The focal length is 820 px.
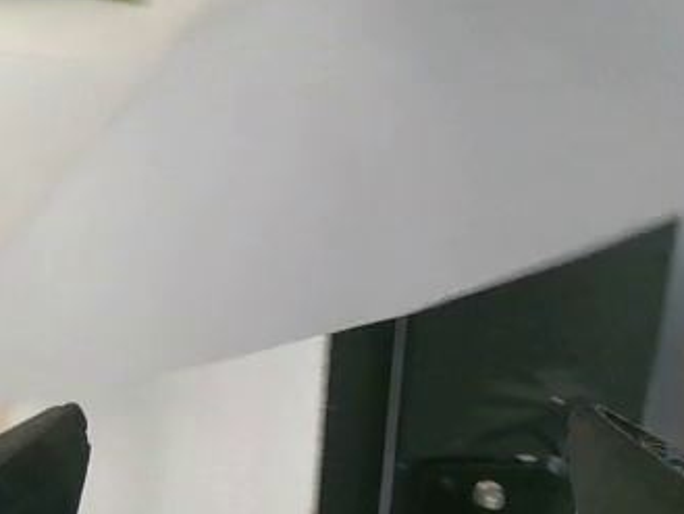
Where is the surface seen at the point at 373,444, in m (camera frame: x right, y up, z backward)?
(0.015, -0.092, -0.394)

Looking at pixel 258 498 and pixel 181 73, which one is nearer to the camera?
pixel 181 73

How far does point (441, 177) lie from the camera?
377 mm

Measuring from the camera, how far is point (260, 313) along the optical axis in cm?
37.3

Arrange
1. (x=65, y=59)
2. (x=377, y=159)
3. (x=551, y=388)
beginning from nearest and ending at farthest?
(x=65, y=59) → (x=377, y=159) → (x=551, y=388)

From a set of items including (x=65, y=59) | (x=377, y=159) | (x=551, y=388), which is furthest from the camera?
(x=551, y=388)

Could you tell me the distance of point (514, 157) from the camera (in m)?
0.381

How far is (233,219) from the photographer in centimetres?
36.5

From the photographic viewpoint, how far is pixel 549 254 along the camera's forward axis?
1.281ft

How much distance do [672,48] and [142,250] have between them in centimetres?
25.8

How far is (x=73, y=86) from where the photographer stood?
1.135 feet

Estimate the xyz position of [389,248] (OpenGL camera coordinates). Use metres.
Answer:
(0.022, 0.003, -0.378)

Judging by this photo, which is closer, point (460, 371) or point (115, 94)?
point (115, 94)

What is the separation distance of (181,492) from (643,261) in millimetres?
249

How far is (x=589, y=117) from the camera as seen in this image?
1.258 feet

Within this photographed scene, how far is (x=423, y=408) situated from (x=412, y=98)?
0.145 metres

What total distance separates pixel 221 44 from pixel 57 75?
0.069m

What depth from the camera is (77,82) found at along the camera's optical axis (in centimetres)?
34.6

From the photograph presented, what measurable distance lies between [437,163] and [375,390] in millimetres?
110

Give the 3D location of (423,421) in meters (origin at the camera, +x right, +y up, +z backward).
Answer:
(0.039, -0.080, -0.393)

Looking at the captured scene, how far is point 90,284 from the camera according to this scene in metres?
0.359

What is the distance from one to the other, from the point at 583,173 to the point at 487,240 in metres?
0.055

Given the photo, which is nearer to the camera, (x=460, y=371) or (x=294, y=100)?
(x=294, y=100)
